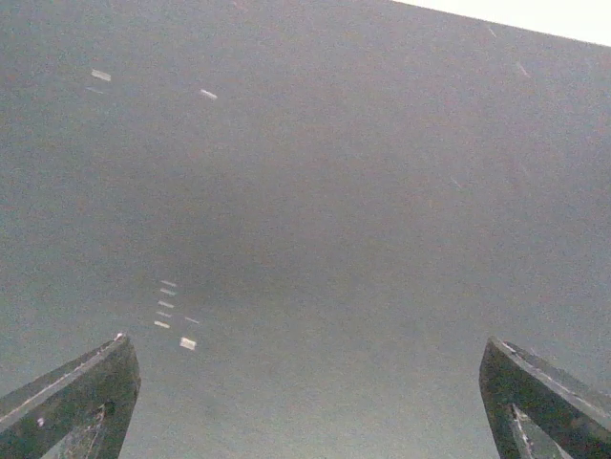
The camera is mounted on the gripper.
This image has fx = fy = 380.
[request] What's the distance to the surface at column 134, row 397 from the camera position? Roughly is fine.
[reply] ~4 in
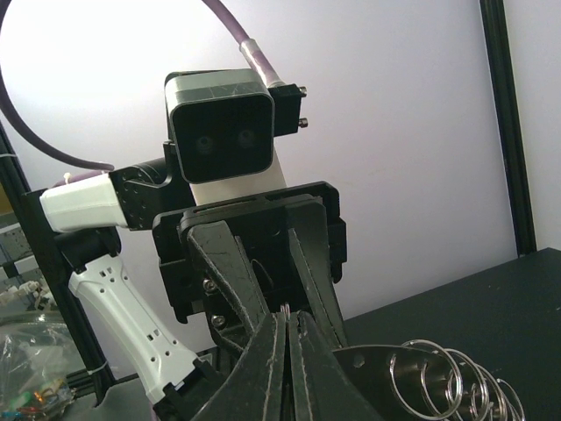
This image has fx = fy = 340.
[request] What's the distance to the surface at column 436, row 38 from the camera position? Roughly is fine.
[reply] ~28 in
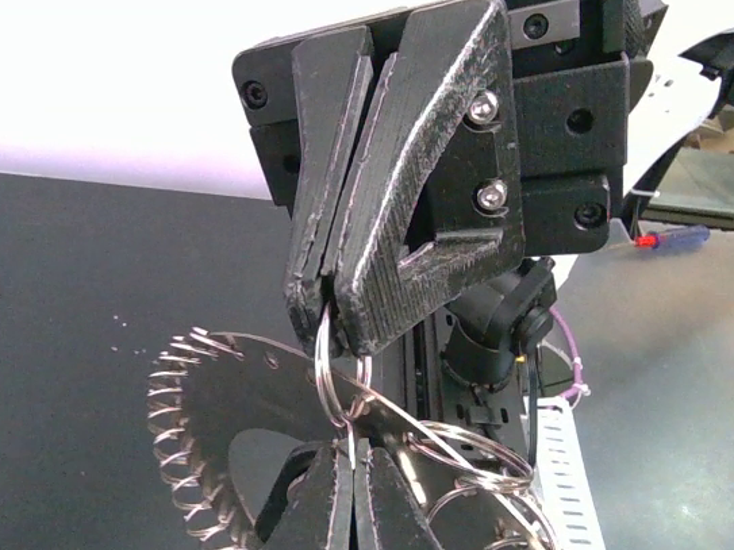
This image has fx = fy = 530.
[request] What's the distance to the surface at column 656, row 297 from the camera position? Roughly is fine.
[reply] ~25 in
